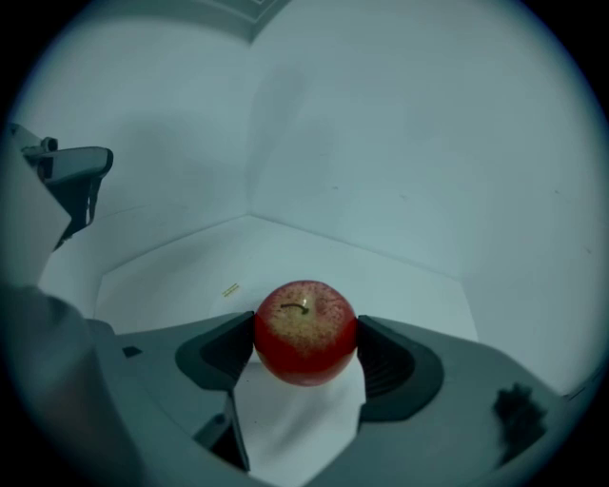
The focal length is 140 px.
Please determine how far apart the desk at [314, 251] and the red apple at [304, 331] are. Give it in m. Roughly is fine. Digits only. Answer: 0.31
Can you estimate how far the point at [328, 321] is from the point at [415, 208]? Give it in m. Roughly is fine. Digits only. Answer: 0.34
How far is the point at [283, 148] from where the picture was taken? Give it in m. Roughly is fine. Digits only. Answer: 0.42
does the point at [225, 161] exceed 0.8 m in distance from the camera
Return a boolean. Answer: false
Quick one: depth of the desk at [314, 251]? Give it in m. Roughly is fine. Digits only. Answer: 0.37
